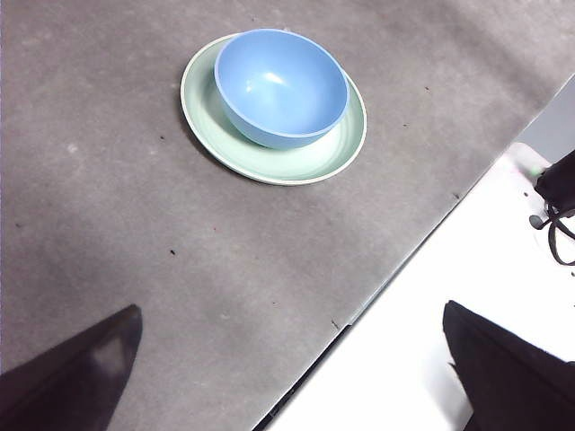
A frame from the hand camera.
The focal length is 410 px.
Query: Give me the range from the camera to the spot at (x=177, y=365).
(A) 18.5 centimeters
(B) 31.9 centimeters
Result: (B) 31.9 centimeters
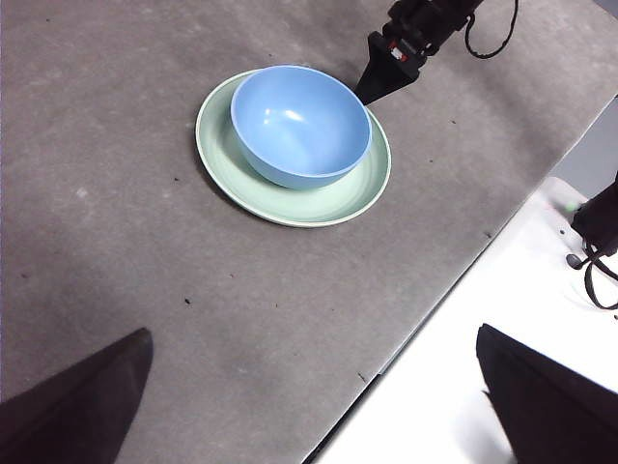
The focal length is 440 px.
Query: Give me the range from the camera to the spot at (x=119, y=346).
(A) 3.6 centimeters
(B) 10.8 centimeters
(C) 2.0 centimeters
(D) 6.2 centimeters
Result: (B) 10.8 centimeters
